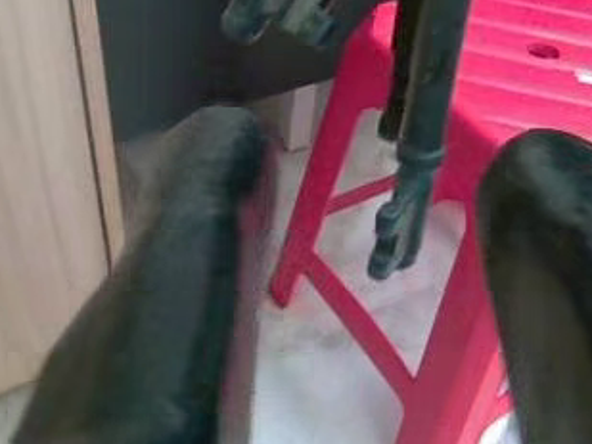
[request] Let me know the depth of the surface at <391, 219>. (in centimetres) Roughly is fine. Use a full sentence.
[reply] The surface at <391, 219> sits 13 centimetres from the camera.
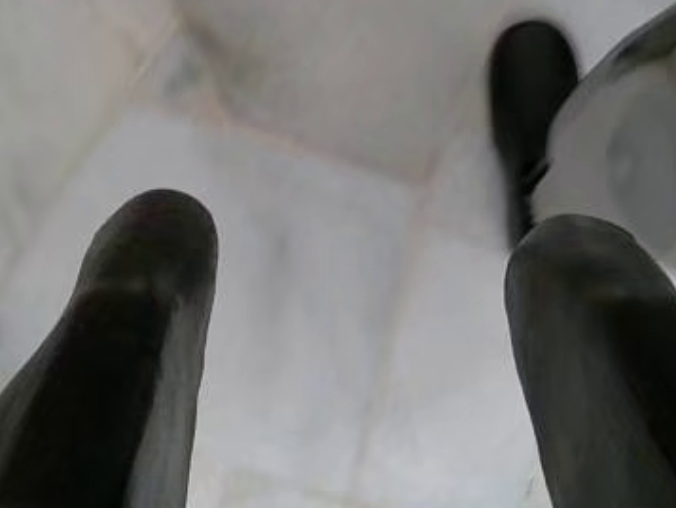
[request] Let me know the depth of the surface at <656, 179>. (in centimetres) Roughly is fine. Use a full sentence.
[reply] The surface at <656, 179> sits 27 centimetres from the camera.
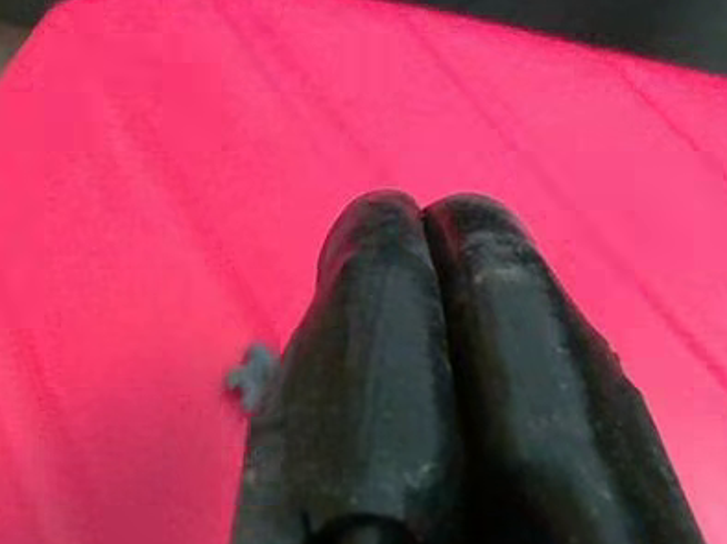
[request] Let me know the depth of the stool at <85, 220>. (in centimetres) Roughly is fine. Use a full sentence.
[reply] The stool at <85, 220> sits 19 centimetres from the camera.
